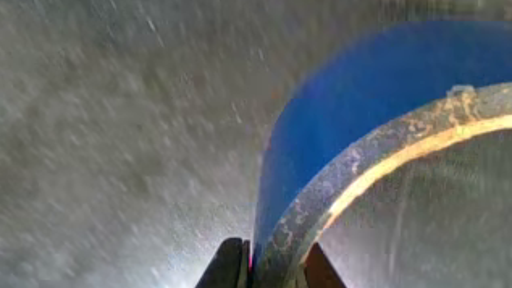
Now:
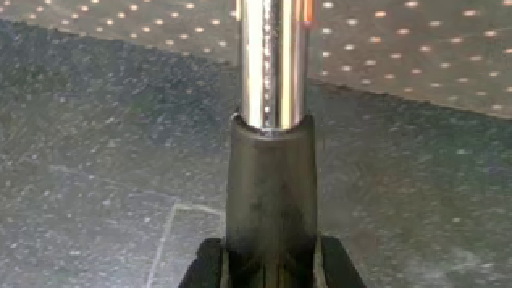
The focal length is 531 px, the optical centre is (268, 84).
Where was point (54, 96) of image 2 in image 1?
[250, 50]
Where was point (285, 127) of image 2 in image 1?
moved
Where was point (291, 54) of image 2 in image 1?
moved
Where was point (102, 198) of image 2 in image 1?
hidden
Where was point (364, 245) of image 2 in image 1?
out of view
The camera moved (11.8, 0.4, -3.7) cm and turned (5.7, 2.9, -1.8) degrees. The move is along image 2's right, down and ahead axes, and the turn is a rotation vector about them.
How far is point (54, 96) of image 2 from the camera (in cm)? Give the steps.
Match in image 1: (250, 50)
Lens distortion: small
Without the rotation = (250, 50) rotated by (-5.7, -2.9, 1.8) degrees = (223, 102)
Parallax in x = 223 - 54 = 169 px
Pixels from centre = 223 - 268 = -45 px
Depth = (focal length × move right - pixels from centre × move ahead) / parallax = (531 × 11.8 - (-45) × (-3.7)) / 169 = (6265.8 - 166.5) / 169 = 6099.3 / 169 = 36.1 cm
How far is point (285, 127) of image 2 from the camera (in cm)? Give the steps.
Match in image 1: it moved, so can't triangulate
Depth ≈ 8.0 cm
